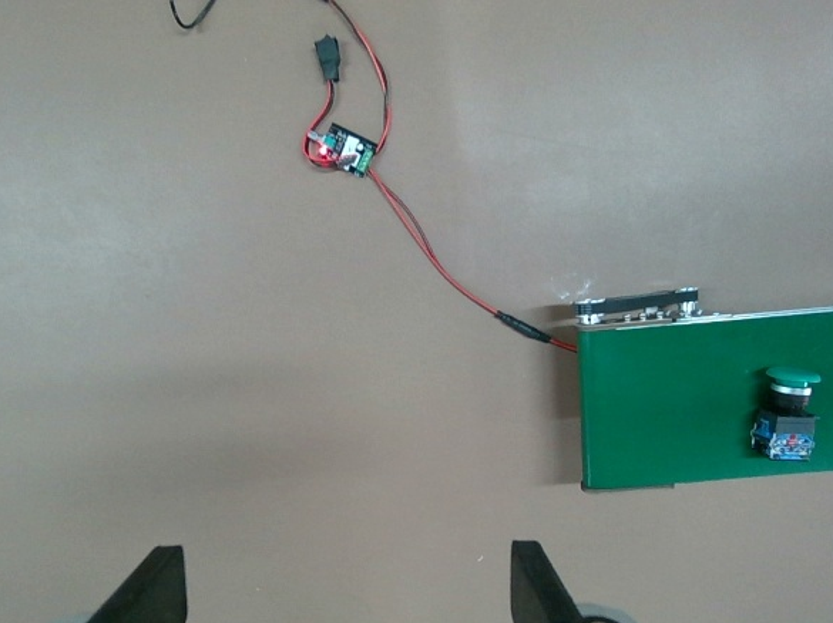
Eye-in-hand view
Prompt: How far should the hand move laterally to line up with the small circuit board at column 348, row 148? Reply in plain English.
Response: The sideways correction needed to align the end effector with the small circuit board at column 348, row 148 is 0.027 m to the left.

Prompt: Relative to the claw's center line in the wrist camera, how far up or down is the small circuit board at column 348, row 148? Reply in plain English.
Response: Looking through the wrist camera, the vertical separation between the gripper's forward line and the small circuit board at column 348, row 148 is 0.220 m up.

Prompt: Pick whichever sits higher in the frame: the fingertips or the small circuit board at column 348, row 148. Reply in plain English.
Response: The small circuit board at column 348, row 148 is higher in the frame.

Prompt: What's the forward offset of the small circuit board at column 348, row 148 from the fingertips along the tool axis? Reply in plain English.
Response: Along the tool axis, the small circuit board at column 348, row 148 sits beyond the tool tip by 0.383 m.

